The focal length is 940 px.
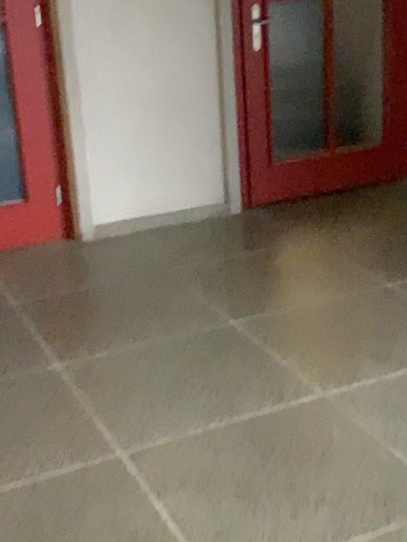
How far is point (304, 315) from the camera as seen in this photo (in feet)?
11.9

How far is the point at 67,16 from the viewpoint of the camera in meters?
4.33

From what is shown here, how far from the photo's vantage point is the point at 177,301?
3829 mm

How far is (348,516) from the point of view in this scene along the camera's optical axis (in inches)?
94.6

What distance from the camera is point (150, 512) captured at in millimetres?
2488

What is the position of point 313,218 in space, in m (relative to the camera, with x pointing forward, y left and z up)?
(4.79, -0.57, 0.27)

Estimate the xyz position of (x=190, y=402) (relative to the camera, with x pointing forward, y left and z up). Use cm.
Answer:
(303, 4, -42)

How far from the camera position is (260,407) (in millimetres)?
2967

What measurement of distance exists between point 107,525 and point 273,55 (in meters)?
3.12

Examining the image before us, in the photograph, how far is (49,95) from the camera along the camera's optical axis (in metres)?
4.46

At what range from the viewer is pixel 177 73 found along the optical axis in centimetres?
464

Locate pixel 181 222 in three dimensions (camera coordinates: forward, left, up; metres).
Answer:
(4.78, 0.11, 0.25)

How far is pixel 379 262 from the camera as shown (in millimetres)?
4115
